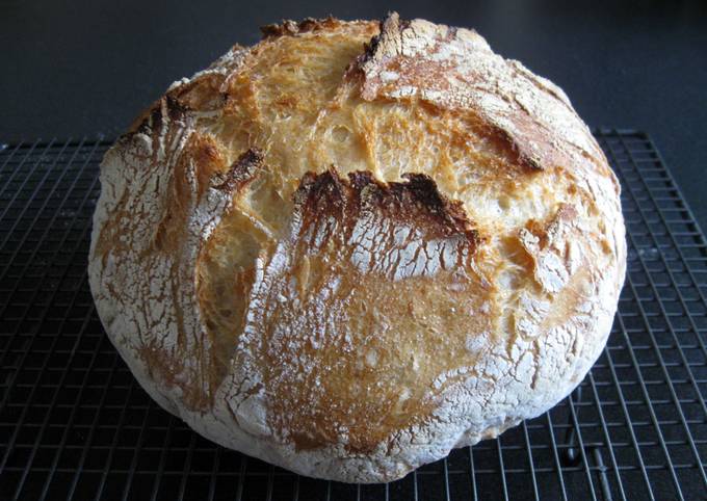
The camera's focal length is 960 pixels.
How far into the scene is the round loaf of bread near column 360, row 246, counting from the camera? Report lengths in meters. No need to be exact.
0.37 meters
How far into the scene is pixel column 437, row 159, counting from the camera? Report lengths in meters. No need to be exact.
0.39 meters
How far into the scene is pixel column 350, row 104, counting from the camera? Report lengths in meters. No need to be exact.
0.40 meters
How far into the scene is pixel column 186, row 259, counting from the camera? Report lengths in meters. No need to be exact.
0.38 meters
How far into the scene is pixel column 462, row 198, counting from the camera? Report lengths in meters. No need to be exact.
0.38 meters
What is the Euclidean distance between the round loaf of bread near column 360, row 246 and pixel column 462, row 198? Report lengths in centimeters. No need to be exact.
5 centimeters
